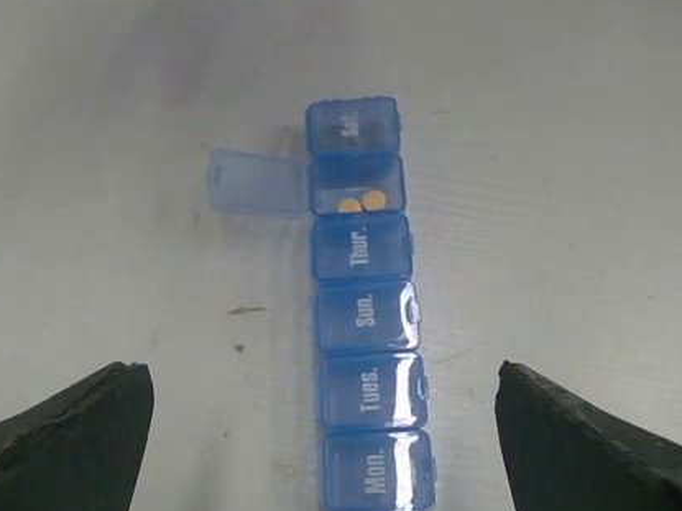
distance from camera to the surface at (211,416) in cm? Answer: 24.9 cm
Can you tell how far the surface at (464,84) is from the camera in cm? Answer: 31.0 cm
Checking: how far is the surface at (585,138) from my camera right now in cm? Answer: 29.4 cm
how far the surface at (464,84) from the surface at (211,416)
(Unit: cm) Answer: 19.0 cm
